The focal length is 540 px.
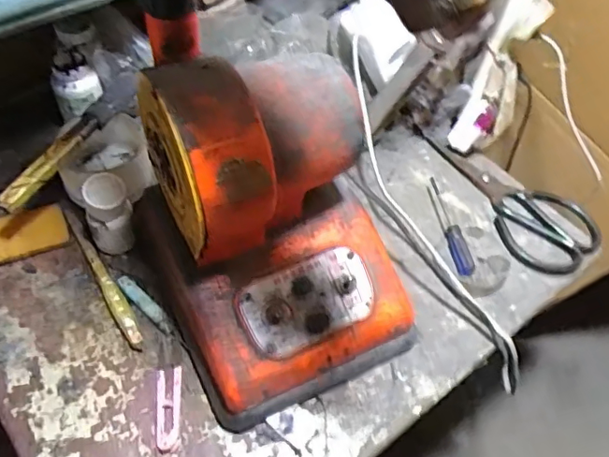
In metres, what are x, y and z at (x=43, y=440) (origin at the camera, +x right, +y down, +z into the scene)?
(-0.211, 0.172, 0.432)

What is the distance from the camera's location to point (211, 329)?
16.69 inches

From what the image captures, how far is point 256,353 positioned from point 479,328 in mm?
225

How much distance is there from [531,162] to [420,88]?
0.215 meters

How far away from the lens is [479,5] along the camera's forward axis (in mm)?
208

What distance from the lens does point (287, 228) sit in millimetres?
466

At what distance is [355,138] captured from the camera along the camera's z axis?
0.407 m

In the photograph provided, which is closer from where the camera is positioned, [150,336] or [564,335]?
[150,336]

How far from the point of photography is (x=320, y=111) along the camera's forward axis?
1.259 feet

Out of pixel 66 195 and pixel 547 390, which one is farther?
pixel 547 390

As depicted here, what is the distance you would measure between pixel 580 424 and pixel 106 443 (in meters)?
0.735

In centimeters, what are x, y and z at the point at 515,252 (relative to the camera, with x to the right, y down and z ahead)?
(22.2, 2.5, 57.4)

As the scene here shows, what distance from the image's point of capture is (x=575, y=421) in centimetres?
85.7

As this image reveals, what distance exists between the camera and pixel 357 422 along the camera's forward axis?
0.461m

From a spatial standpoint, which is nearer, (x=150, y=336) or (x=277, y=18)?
(x=150, y=336)

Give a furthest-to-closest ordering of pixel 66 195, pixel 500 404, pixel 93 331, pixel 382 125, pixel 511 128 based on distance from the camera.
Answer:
pixel 500 404
pixel 511 128
pixel 382 125
pixel 66 195
pixel 93 331

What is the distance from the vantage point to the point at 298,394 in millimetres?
457

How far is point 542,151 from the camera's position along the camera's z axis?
0.726 meters

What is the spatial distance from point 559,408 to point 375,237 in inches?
23.48

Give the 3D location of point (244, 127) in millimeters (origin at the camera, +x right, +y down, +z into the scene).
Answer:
(-39, -65, 348)

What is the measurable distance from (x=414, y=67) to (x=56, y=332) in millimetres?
441

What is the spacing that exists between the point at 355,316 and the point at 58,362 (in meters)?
0.264

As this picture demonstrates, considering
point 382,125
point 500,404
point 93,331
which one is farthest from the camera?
point 500,404
